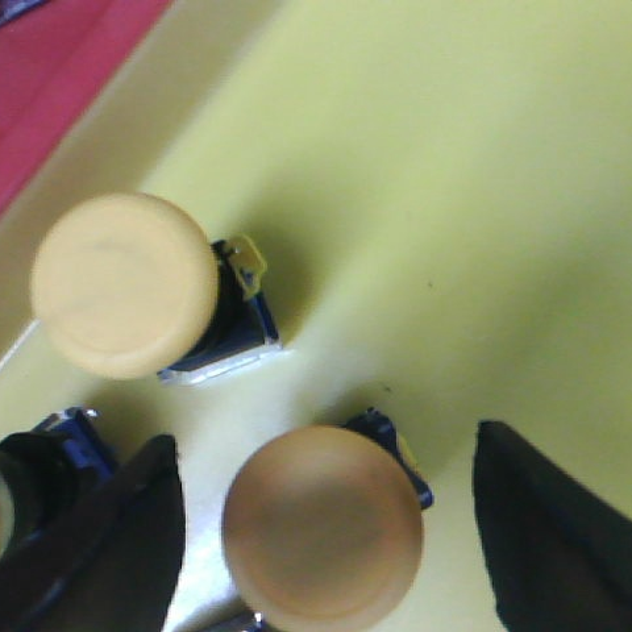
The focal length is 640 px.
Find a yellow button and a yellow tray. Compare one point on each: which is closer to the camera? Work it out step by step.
Yellow button: at (124, 283), depth: about 12.7 cm
Yellow tray: at (487, 194), depth: about 19.6 cm
Comparison: 12.7 < 19.6
Closer to the camera: yellow button
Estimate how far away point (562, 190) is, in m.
0.193
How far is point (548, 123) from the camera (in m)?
0.197
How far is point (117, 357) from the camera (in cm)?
12.4
